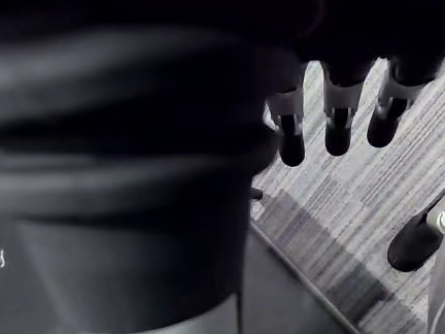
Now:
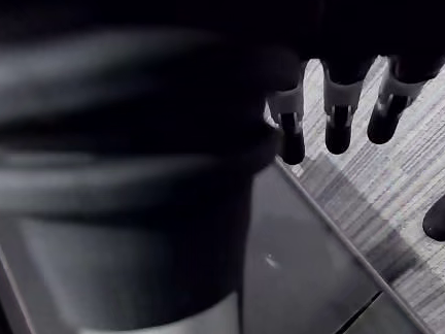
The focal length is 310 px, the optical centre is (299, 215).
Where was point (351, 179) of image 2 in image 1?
[314, 215]
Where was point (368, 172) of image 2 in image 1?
[329, 207]
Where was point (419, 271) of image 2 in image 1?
[389, 304]
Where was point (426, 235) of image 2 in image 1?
[392, 267]
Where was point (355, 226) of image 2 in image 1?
[321, 262]
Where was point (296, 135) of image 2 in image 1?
on the gripper
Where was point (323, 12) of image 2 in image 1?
on the gripper
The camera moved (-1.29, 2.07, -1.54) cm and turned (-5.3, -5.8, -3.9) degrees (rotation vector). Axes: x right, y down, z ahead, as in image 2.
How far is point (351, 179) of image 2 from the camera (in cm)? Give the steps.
Match in image 1: (314, 215)
Lens distortion: small
With the camera's turn undone = (314, 215) rotated by (5.3, 5.8, 3.9) degrees = (347, 188)
Shift in y = 188 − 179 = 9 px, too small to triangulate
Depth by eye ≈ 67.5 cm
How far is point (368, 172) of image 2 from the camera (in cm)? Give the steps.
Match in image 1: (329, 207)
Lens distortion: small
With the camera's turn undone = (329, 207) rotated by (5.3, 5.8, 3.9) degrees = (363, 181)
Shift in y = 181 − 172 = 9 px, too small to triangulate
Depth by eye ≈ 65.3 cm
